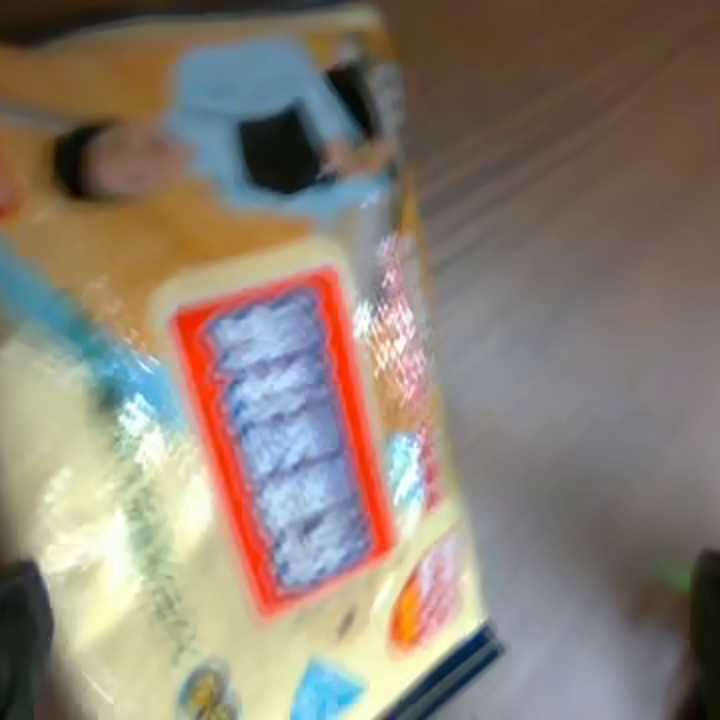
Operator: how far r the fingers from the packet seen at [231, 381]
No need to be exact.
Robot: 7 cm
